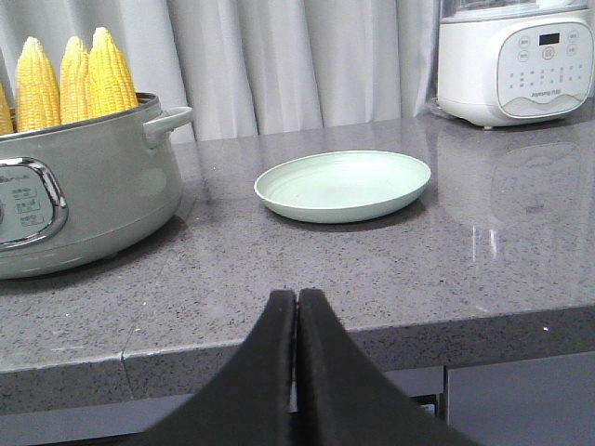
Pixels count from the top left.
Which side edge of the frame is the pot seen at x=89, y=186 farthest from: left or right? right
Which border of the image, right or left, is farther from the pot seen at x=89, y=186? right
